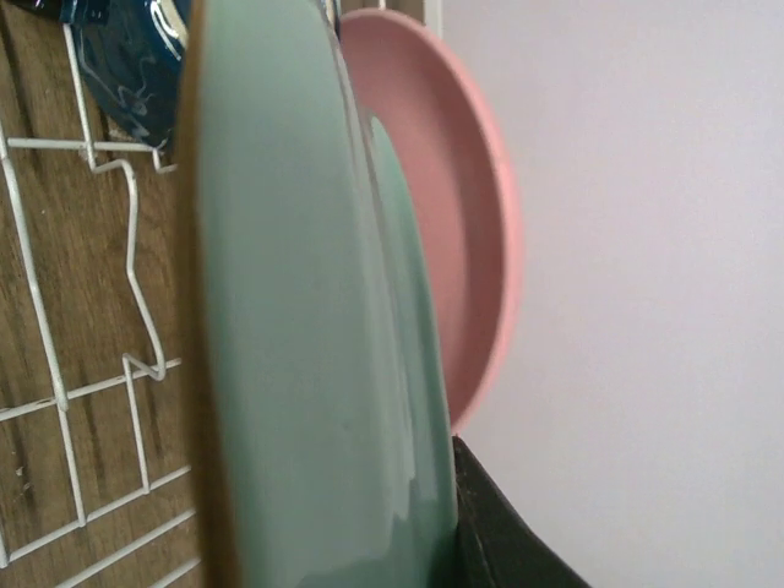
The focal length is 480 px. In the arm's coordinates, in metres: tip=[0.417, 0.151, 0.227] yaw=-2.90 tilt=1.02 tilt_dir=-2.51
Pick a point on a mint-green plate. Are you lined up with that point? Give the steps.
Mint-green plate: pixel (336, 276)
Where the gripper would land if it went straight down: (12, 343)
Offset right in the image ≈ -0.029 m (measured parallel to the ground, though from here the point appears right of the landing spot)
Offset up in the image ≈ 0.040 m
Image right, in the arm's axes = (cos(yaw), sin(yaw)) = (cos(-2.90), sin(-2.90)) = (-0.971, -0.239)
Image up, in the arm's axes = (-sin(yaw), cos(yaw)) = (0.239, -0.971)
Move = offset right × image right + offset up × image up = -0.029 × (-0.971, -0.239) + 0.040 × (0.239, -0.971) = (0.038, -0.032) m
Target = tip + move = (0.417, 0.151) + (0.038, -0.032) = (0.455, 0.119) m
Length of the move = √(0.038² + (-0.032)²) = 0.050 m
Lined up (within 0.02 m)? 0.050 ≥ 0.02, so no
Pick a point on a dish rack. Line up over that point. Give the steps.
Dish rack: pixel (135, 368)
Where the gripper would land if it went straight down: (12, 343)
Offset right in the image ≈ 0.053 m
Offset up in the image ≈ -0.022 m
Image right, in the arm's axes = (cos(yaw), sin(yaw)) = (cos(-2.90), sin(-2.90)) = (-0.971, -0.239)
Image up, in the arm's axes = (-sin(yaw), cos(yaw)) = (0.239, -0.971)
Move = offset right × image right + offset up × image up = 0.053 × (-0.971, -0.239) + (-0.022) × (0.239, -0.971) = (-0.057, 0.009) m
Target = tip + move = (0.417, 0.151) + (-0.057, 0.009) = (0.360, 0.160) m
Length of the move = √((-0.057)² + 0.009²) = 0.058 m
Lined up to begin with (within 0.02 m)? 0.058 ≥ 0.02, so no
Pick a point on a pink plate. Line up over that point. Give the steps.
Pink plate: pixel (409, 79)
Where the gripper would land if it went straight down: (12, 343)
Offset right in the image ≈ 0.083 m
Offset up in the image ≈ 0.106 m
Image right, in the arm's axes = (cos(yaw), sin(yaw)) = (cos(-2.90), sin(-2.90)) = (-0.971, -0.239)
Image up, in the arm's axes = (-sin(yaw), cos(yaw)) = (0.239, -0.971)
Move = offset right × image right + offset up × image up = 0.083 × (-0.971, -0.239) + 0.106 × (0.239, -0.971) = (-0.055, -0.123) m
Target = tip + move = (0.417, 0.151) + (-0.055, -0.123) = (0.362, 0.028) m
Length of the move = √((-0.055)² + (-0.123)²) = 0.135 m
Lined up to begin with (within 0.02 m)? 0.135 ≥ 0.02, so no
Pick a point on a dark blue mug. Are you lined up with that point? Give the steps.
Dark blue mug: pixel (129, 42)
Where the gripper would land if it went straight down: (12, 343)
Offset right in the image ≈ 0.017 m
Offset up in the image ≈ 0.115 m
Image right, in the arm's axes = (cos(yaw), sin(yaw)) = (cos(-2.90), sin(-2.90)) = (-0.971, -0.239)
Image up, in the arm's axes = (-sin(yaw), cos(yaw)) = (0.239, -0.971)
Move = offset right × image right + offset up × image up = 0.017 × (-0.971, -0.239) + 0.115 × (0.239, -0.971) = (0.011, -0.116) m
Target = tip + move = (0.417, 0.151) + (0.011, -0.116) = (0.428, 0.035) m
Length of the move = √(0.011² + (-0.116)²) = 0.117 m
Lined up (within 0.02 m)? 0.117 ≥ 0.02, so no
